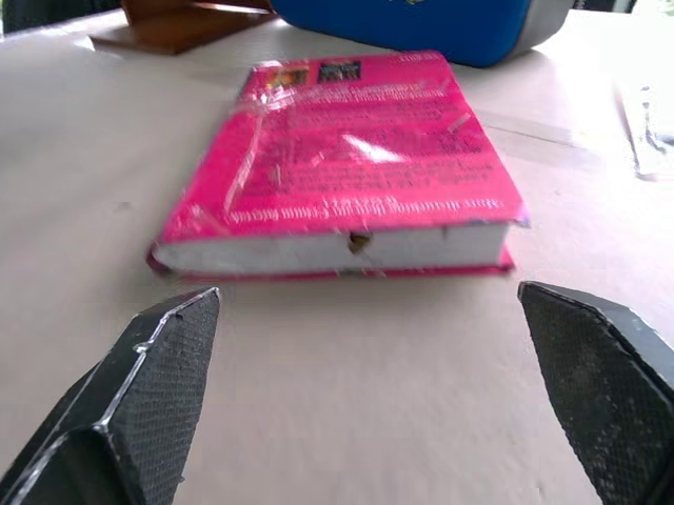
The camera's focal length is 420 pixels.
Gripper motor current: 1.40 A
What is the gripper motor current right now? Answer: The gripper motor current is 1.40 A.
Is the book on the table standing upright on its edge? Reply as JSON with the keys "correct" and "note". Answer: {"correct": false, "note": "The book is lying flat on the table, not standing upright."}
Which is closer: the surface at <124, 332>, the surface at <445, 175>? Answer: surface at <124, 332>
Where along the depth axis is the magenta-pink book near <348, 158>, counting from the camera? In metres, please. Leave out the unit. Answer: 0.194
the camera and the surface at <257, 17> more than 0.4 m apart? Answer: Yes
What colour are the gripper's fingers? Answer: Black or dark grey
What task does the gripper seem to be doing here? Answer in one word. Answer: Grasping
